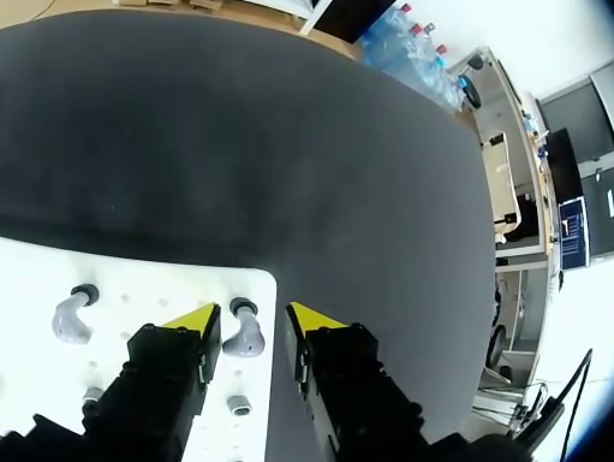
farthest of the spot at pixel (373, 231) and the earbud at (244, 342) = the spot at pixel (373, 231)
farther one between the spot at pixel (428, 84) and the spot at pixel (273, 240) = the spot at pixel (428, 84)
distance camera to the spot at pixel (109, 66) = 9.7 cm
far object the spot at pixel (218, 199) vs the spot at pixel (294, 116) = the spot at pixel (294, 116)
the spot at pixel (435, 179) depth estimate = 23.1 cm
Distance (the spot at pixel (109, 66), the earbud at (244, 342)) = 17.5 cm
